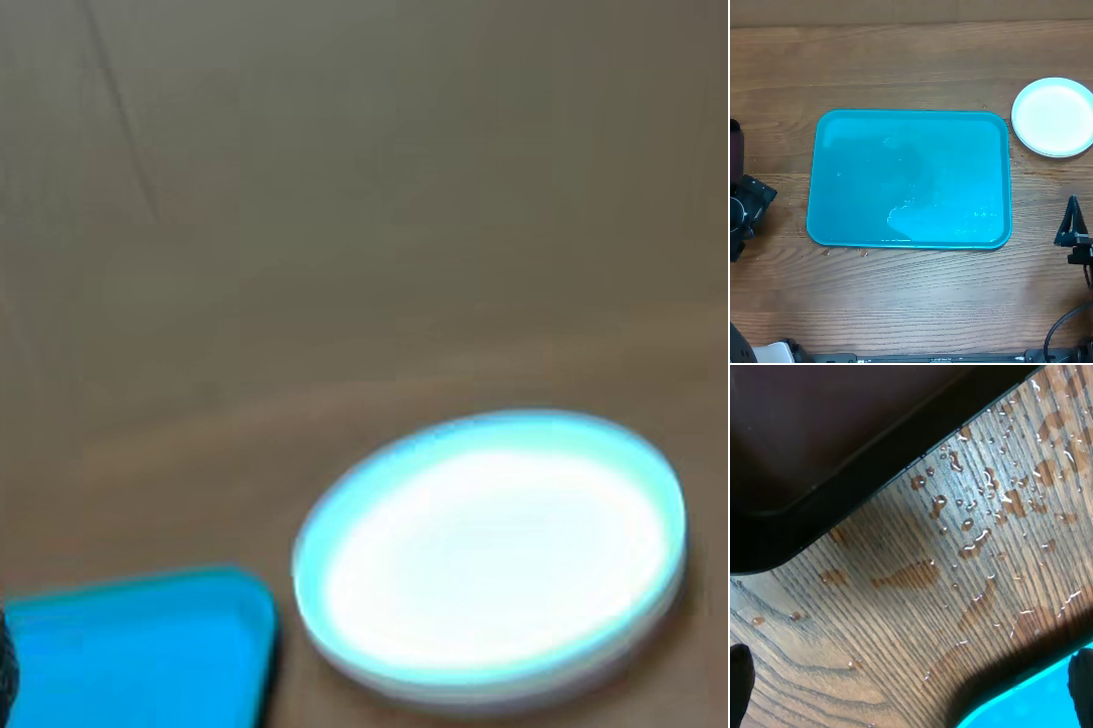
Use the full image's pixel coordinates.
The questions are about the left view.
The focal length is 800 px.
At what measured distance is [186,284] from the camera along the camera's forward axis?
0.63 m

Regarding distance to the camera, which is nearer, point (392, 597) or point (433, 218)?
point (392, 597)

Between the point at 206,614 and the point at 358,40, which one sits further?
the point at 358,40

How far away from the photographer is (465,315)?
632 mm

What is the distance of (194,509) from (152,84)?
30.4 cm

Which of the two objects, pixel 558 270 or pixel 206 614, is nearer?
pixel 206 614

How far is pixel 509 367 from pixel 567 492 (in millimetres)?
186

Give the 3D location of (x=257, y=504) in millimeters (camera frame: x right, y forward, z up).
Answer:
(-66, 505, -88)

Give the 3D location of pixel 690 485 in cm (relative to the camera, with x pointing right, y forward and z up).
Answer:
(17.1, 40.9, -6.3)

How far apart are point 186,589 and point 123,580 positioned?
67 millimetres

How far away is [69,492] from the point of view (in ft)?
1.92

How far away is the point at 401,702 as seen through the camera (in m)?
0.33

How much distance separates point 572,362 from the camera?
570 millimetres

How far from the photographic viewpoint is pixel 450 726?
31.5cm

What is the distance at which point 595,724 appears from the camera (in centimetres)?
29.7

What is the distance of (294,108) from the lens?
1.887 feet

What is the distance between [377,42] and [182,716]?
0.44 metres
